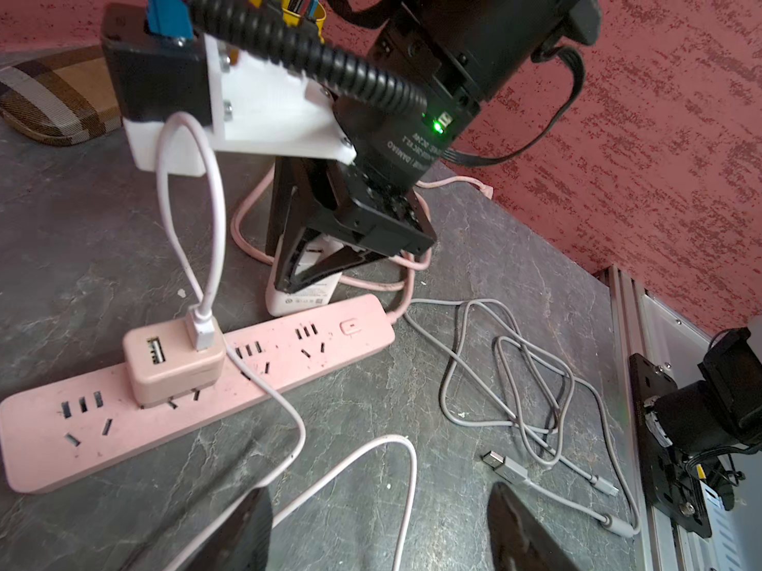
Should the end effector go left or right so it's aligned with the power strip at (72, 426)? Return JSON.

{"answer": "left"}

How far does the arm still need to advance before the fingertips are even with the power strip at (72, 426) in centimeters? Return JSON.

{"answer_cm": 6.3}

